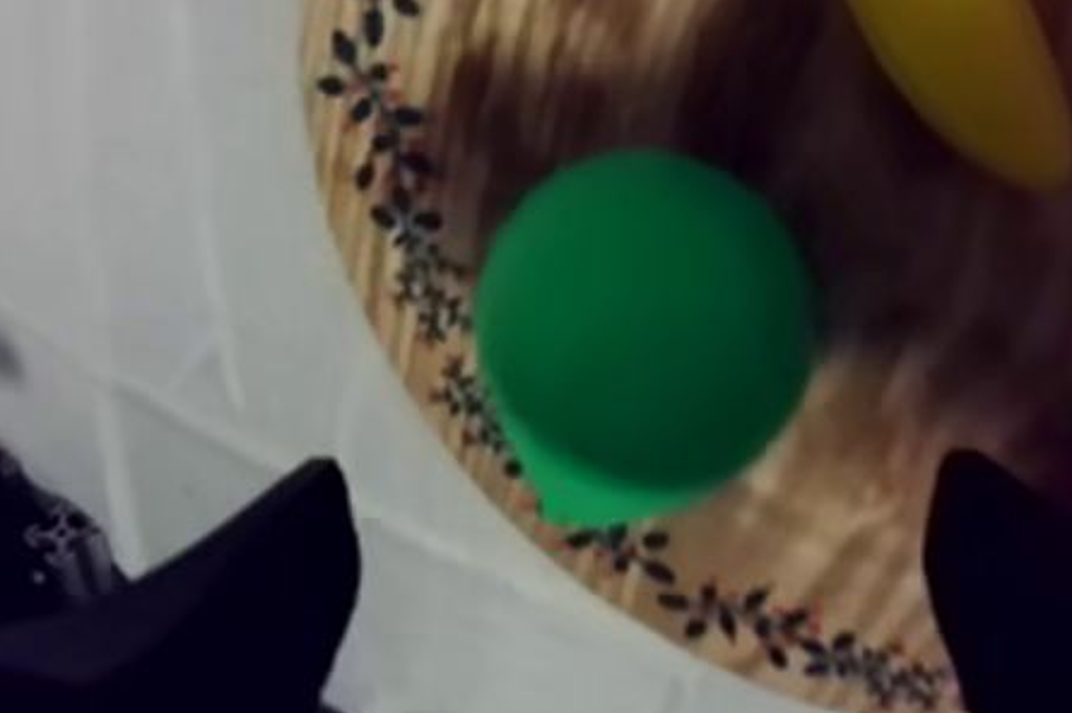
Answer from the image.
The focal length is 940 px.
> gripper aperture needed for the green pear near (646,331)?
Around 6.2 centimetres, I'd say.
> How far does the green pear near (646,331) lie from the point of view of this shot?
Approximately 15.3 centimetres.
